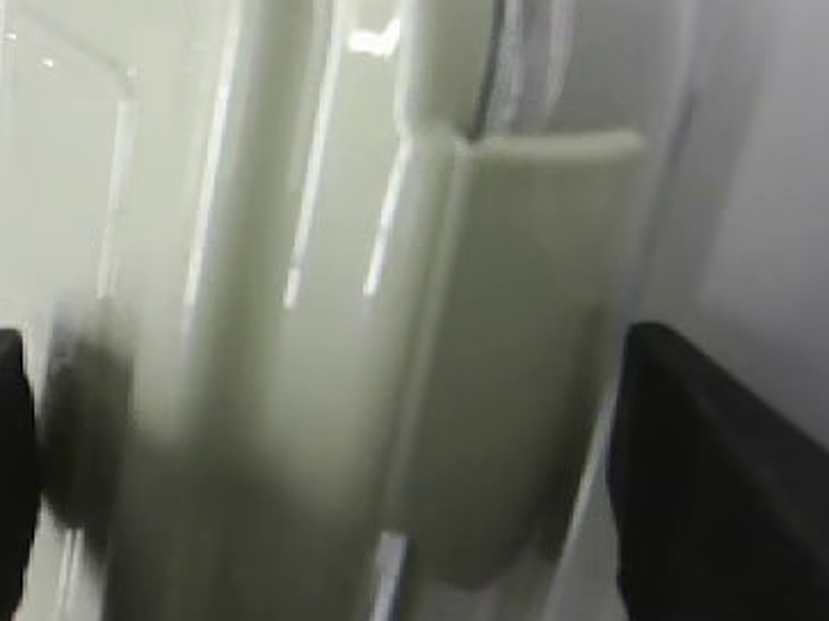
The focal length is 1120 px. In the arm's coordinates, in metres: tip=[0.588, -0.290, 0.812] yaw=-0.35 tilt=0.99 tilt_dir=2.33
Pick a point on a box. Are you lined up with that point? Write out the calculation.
Box: at (259, 190)
Where the gripper would land if lowered vertically: (320, 404)
Error right in the image ~ 0.020 m (measured parallel to the ground, though from here the point appears left of the landing spot)
Error up in the image ~ 0.026 m
Image right, in the arm's axes = (cos(yaw), sin(yaw)) = (cos(-0.35), sin(-0.35)) = (0.939, -0.343)
Image up, in the arm's axes = (-sin(yaw), cos(yaw)) = (0.343, 0.939)
Move = error right * image right + error up * image up = 0.020 * (0.939, -0.343) + 0.026 * (0.343, 0.939) = (0.028, 0.018) m
Target = tip + move = (0.588, -0.290) + (0.028, 0.018) = (0.616, -0.272) m
Distance to move = sqrt(0.028**2 + 0.018**2) = 0.033 m
Lined up (within 0.02 m)? 0.033 >= 0.02, so no
